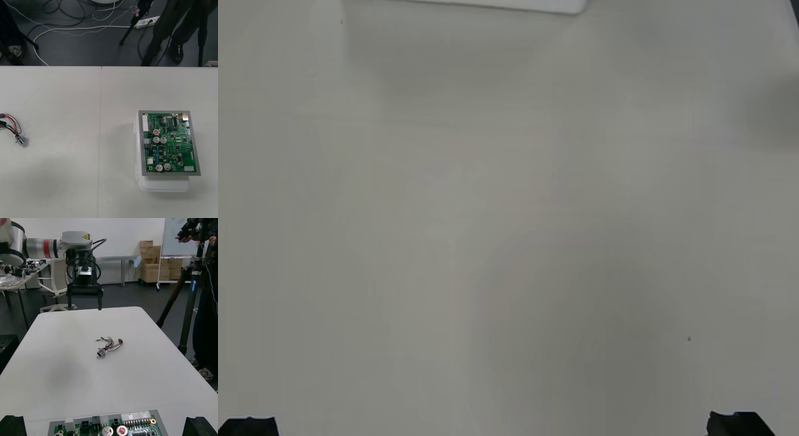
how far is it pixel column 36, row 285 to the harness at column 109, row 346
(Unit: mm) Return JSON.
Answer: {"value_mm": 5022}
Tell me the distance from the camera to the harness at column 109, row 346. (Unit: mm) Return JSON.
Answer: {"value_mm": 814}
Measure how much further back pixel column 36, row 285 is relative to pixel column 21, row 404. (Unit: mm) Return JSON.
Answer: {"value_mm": 4673}
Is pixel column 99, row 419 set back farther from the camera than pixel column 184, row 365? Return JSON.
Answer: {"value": false}
